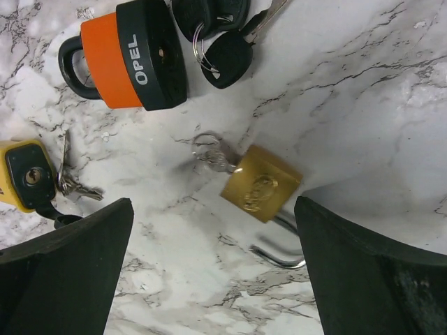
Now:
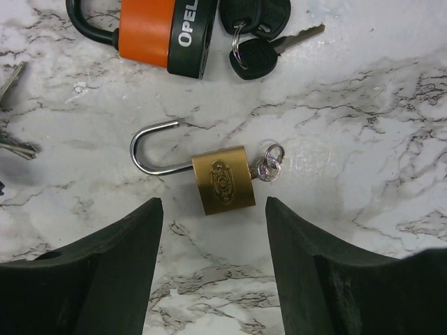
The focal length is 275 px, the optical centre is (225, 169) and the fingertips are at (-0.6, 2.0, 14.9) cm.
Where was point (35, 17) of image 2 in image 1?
[58, 93]
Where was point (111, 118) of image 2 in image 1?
[136, 156]
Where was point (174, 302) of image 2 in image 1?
[248, 302]
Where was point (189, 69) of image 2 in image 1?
[159, 102]
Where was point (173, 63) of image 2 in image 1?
[145, 101]
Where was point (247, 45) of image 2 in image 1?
[215, 46]
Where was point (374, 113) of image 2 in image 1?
[427, 62]
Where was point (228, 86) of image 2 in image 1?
[219, 94]
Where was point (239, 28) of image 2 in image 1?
[197, 35]
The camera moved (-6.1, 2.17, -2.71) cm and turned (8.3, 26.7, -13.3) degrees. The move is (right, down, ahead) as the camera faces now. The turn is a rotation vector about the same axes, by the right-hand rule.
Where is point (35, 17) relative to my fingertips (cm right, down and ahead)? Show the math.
In image 1: (58, 93)
Lens distortion: small
Without the rotation = (58, 93) rotated by (-8.3, -26.7, 13.3) degrees = (-155, 33)
Parallax in x = -155 - 35 = -190 px
Pixels from centre = -155 - 225 = -380 px
Depth = (focal length * move right - pixels from centre * move ahead) / parallax = (275 * (-6.1) - (-380) * (-2.71)) / (-190) = (-1677.5 - 1029.8) / (-190) = -2707.3 / (-190) = 14.2 cm
Right of the camera: about -9.9 cm
Down from the camera: about -7.9 cm
Offset = (right, down, depth) - fingertips = (-9.9, -7.9, 14.2) - (-0.6, 2.0, 14.9) = (-9.3, -9.9, -0.7) cm
Would closing now pinch that exact spot? no
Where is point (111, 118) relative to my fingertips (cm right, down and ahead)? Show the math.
In image 1: (136, 156)
Lens distortion: small
Without the rotation = (136, 156) rotated by (-8.3, -26.7, 13.3) degrees = (-42, 153)
Parallax in x = -42 - 111 = -153 px
Pixels from centre = -42 - 225 = -267 px
Depth = (focal length * move right - pixels from centre * move ahead) / parallax = (275 * (-6.1) - (-267) * (-2.71)) / (-153) = (-1677.5 - 723.57) / (-153) = -2401.07 / (-153) = 15.7 cm
Right of the camera = (x - centre x) * depth / focal length = (111 - 225) * 15.7 / 275 = -6.5 cm
Down from the camera = (y - centre y) * depth / focal length = (118 - 169) * 15.7 / 275 = -2.9 cm
Offset = (right, down, depth) - fingertips = (-6.5, -2.9, 15.7) - (-0.6, 2.0, 14.9) = (-5.9, -4.9, 0.8) cm
Would closing now pinch that exact spot? no
